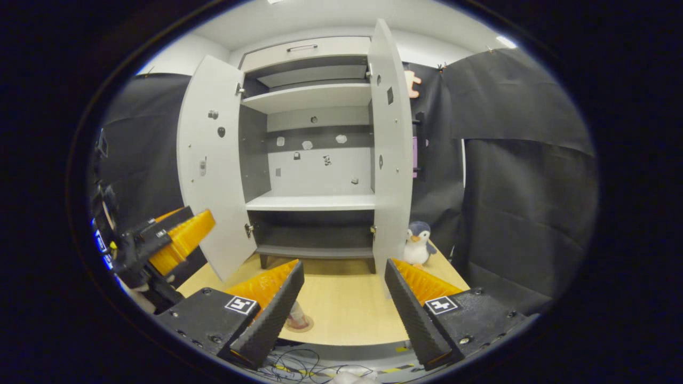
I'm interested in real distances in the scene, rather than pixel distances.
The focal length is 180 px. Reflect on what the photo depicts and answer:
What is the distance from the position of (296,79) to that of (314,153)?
0.446 m

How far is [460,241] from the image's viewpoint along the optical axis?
91.7cm

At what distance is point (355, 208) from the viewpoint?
53.8 cm

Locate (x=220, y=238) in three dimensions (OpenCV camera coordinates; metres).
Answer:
(-0.354, 0.139, 0.386)

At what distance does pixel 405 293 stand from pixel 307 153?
0.743 meters

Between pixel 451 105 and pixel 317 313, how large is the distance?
1.495 meters

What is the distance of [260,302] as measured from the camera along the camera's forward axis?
74mm

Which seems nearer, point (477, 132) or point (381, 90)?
point (381, 90)

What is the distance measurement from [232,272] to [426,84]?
1.566 metres

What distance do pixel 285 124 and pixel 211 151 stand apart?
436 millimetres

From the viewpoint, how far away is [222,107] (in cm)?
35.5

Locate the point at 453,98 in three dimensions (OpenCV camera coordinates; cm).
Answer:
(77.3, -76.7, 79.8)

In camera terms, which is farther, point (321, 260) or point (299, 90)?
point (321, 260)

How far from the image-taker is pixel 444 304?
0.202 feet

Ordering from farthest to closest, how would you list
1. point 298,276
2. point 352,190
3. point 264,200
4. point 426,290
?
1. point 352,190
2. point 264,200
3. point 298,276
4. point 426,290

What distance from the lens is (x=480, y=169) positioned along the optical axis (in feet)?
2.359

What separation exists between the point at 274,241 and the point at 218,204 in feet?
1.135

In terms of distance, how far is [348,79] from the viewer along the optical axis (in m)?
0.660

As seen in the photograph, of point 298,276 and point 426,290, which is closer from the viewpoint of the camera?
point 426,290

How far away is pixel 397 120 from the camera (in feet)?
0.829

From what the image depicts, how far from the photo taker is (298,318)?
0.314 m

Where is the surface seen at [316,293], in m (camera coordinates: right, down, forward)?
(-0.094, 0.404, 0.527)

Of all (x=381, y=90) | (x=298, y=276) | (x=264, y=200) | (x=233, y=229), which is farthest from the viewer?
(x=264, y=200)
